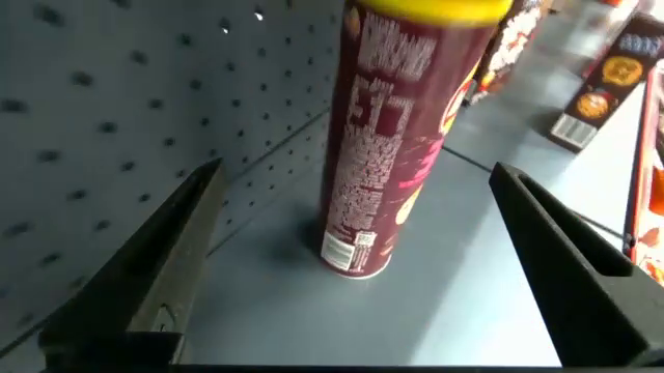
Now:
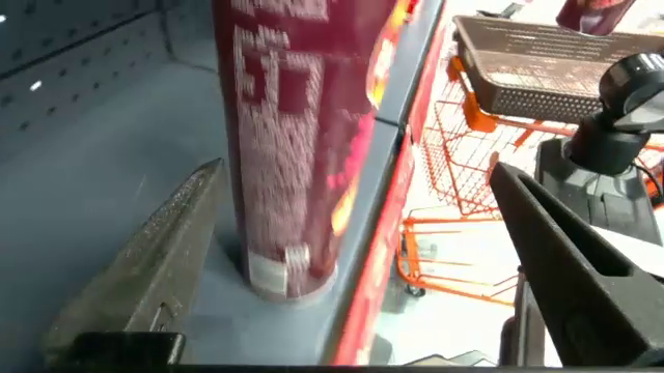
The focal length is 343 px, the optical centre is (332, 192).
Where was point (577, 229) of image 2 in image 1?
on the gripper
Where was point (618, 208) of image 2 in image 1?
out of view
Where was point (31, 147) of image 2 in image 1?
[280, 215]
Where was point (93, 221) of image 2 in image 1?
[344, 318]
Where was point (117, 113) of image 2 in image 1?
hidden
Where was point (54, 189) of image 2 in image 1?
[305, 271]
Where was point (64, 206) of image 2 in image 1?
[317, 295]
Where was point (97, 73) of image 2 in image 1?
[323, 133]
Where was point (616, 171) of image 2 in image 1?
out of view
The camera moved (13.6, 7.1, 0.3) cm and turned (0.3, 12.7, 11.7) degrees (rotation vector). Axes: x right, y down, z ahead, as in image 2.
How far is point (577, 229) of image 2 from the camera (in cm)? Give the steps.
Match in image 1: it moves with the camera, so can't triangulate
Estimated depth ≈ 9.0 cm
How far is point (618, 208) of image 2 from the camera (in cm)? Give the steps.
Match in image 1: out of view, so can't triangulate
Estimated depth ≈ 48.0 cm
